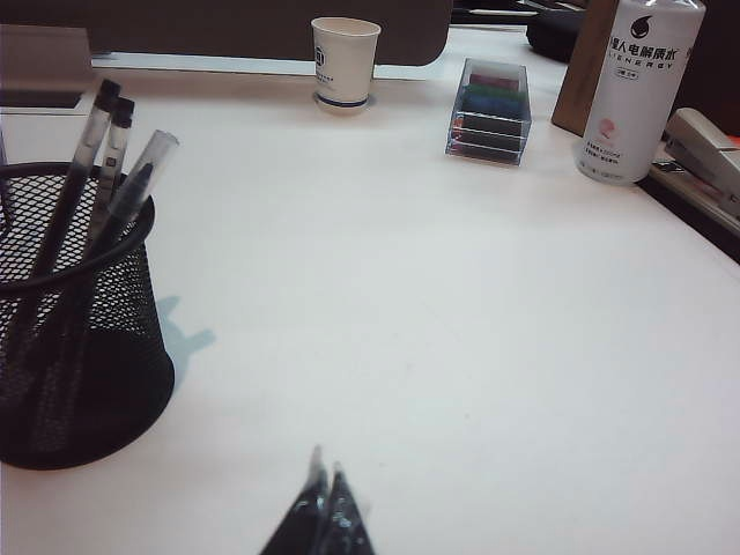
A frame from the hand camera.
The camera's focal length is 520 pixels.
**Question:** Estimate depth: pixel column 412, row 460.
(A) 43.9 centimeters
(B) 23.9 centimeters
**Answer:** B

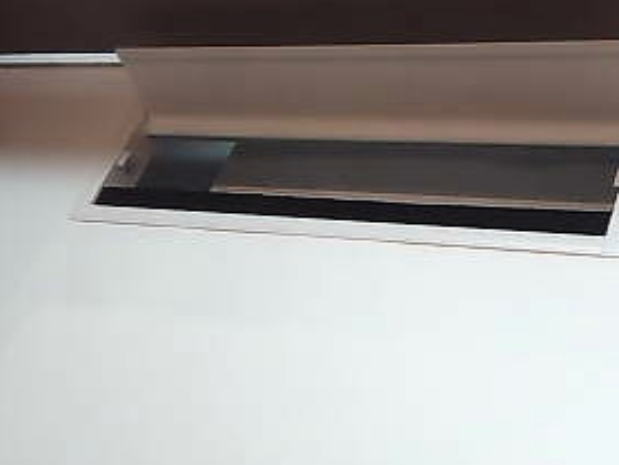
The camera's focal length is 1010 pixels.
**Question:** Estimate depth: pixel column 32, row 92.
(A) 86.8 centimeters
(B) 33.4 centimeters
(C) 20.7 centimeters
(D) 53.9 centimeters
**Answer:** A

